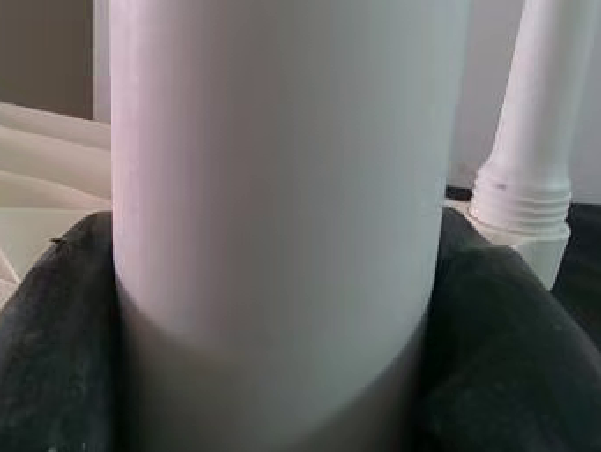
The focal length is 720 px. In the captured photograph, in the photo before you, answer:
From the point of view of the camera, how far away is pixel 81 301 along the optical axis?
0.226 feet

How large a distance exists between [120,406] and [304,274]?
27 mm

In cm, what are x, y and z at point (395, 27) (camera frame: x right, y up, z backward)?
(0.8, 1.7, -6.2)

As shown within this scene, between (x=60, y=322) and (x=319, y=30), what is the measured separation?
0.04 meters

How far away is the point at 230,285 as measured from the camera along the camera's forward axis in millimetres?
65

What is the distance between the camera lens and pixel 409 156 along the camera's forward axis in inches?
2.62

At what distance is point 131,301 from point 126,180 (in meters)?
0.01

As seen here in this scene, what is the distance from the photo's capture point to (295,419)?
2.71 inches

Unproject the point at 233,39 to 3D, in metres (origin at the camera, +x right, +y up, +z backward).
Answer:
(-0.006, 0.016, -0.060)

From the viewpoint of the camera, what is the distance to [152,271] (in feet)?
0.22

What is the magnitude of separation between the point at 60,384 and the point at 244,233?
0.02 meters

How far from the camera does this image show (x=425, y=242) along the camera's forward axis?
0.07m

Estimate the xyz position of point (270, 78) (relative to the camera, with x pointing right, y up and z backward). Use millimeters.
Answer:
(-3, 13, -60)

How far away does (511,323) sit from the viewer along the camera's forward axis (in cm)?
7.0

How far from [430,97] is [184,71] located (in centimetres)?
2.3

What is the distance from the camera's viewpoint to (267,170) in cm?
6.2

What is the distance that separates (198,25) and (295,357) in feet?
0.10

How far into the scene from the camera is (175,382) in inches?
2.74
